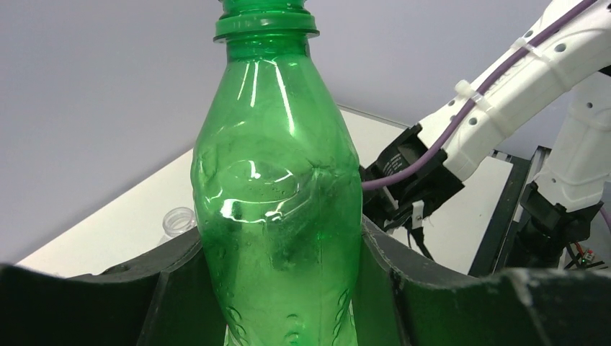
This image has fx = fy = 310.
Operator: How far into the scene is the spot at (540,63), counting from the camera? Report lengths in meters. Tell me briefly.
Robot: From where the picture was taken, the spot at (540,63) is about 0.27 m away.
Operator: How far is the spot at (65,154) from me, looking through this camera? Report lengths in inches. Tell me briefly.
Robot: Relative to the camera, the spot at (65,154) sits at a depth of 24 in.
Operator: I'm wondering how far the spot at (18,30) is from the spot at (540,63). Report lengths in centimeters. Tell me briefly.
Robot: Between the spot at (540,63) and the spot at (18,30), the distance is 70 cm.
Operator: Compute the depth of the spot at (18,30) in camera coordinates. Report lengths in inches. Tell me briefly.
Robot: From the lens, the spot at (18,30) is about 19 in away.
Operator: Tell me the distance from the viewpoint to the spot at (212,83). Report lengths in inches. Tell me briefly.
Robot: In this image, the depth of the spot at (212,83) is roughly 32 in.
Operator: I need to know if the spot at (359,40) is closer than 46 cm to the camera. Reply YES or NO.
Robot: NO.
